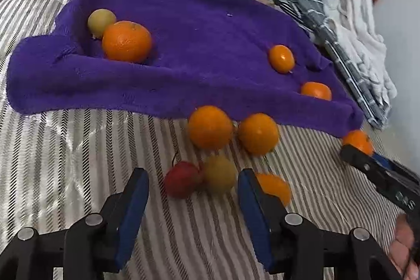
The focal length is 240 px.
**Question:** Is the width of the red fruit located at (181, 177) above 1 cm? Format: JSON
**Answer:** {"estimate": true}

